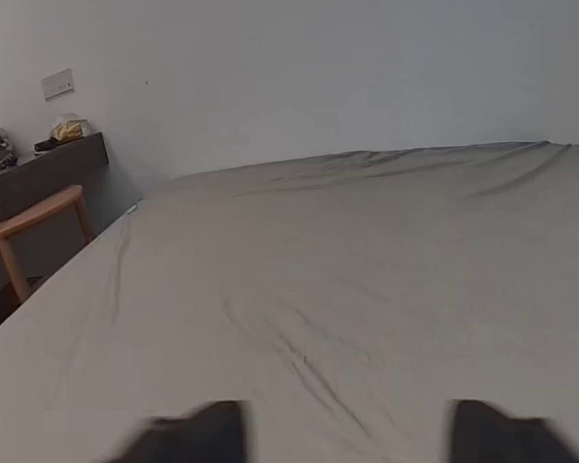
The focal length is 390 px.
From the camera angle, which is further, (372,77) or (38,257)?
(38,257)

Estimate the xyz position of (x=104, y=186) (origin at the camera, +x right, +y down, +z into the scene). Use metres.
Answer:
(-0.809, -0.193, 1.568)

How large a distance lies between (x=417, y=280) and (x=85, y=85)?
149.4cm

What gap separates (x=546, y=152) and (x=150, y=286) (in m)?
1.26

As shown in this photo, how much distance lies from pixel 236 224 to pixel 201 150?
2.101 ft

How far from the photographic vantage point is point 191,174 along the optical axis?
1486mm

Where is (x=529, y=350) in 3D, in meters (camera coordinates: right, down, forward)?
(0.284, 0.145, 0.386)

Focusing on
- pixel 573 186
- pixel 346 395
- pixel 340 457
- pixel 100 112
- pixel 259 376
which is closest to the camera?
pixel 340 457

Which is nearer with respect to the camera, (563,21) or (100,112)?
(563,21)

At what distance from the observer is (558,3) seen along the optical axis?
1.00 m

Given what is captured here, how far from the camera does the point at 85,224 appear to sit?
1261 millimetres

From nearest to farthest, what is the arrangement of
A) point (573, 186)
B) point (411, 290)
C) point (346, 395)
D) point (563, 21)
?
point (346, 395) → point (411, 290) → point (573, 186) → point (563, 21)

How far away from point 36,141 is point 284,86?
118.0 cm

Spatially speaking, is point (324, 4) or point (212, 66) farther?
point (212, 66)

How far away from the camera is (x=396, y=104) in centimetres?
126.6

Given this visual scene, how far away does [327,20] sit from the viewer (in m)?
1.18

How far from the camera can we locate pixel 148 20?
1256mm

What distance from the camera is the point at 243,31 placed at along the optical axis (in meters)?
1.24

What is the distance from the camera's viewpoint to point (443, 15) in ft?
3.64

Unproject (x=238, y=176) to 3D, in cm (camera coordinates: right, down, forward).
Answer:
(-17.7, -18.7, 130.6)

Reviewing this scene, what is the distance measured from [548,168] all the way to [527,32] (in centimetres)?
55.4

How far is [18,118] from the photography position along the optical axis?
1491 mm

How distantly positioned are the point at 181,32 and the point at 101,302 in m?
1.03
